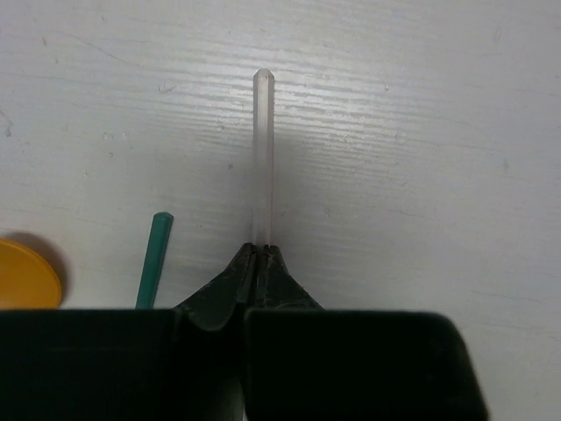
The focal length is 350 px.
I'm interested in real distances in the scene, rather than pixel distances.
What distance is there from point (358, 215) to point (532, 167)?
7.6 centimetres

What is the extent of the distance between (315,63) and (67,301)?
15.2 cm

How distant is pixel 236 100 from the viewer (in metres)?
0.140

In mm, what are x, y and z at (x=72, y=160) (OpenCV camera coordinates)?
(-86, -22, 145)

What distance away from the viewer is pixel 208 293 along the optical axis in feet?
0.299

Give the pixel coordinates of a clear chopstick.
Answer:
[264, 149]

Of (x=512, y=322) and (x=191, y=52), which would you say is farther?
(x=512, y=322)

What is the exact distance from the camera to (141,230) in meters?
0.151

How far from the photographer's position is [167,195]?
0.484ft

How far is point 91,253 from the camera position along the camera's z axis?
153mm

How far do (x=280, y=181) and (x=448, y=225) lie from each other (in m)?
0.076

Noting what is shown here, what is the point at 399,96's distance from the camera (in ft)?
0.457

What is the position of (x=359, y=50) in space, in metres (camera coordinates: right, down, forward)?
(0.034, -0.065, 0.136)

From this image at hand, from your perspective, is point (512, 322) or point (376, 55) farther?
point (512, 322)

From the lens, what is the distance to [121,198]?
0.486ft

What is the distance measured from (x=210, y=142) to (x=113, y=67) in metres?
0.049

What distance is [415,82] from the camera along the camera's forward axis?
138 mm
